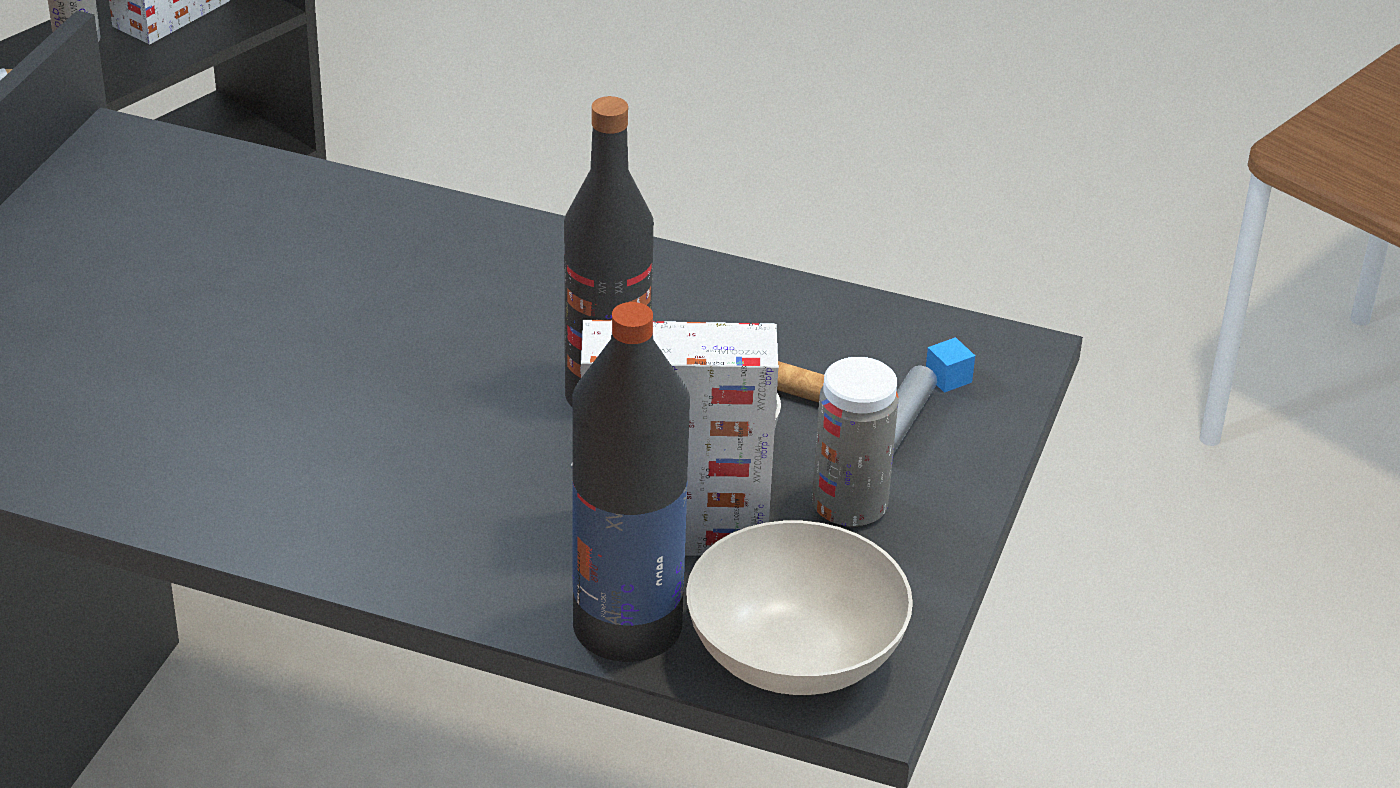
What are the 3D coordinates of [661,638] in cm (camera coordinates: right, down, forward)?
(-3.0, 19.3, 204.0)

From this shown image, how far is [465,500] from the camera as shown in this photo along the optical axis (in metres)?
2.188

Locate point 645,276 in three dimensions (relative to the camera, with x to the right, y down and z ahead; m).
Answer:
(-0.046, -0.100, 2.201)

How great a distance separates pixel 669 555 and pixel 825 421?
0.206m

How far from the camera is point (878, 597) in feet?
6.778

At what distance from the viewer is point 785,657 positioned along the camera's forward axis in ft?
6.714

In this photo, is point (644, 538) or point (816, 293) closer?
point (644, 538)

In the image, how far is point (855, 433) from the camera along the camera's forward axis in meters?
2.105

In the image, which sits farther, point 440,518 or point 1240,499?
point 1240,499

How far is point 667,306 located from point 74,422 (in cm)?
54.8

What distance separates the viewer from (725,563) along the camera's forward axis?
2.075 metres

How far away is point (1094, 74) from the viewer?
13.847 ft

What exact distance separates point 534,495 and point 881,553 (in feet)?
1.041

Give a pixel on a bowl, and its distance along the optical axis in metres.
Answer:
(798, 606), 2.090 metres

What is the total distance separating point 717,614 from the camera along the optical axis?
2.059 metres

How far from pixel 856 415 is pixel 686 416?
22.1 centimetres

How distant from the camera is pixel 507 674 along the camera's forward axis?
2062 millimetres

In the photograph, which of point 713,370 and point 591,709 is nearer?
point 713,370
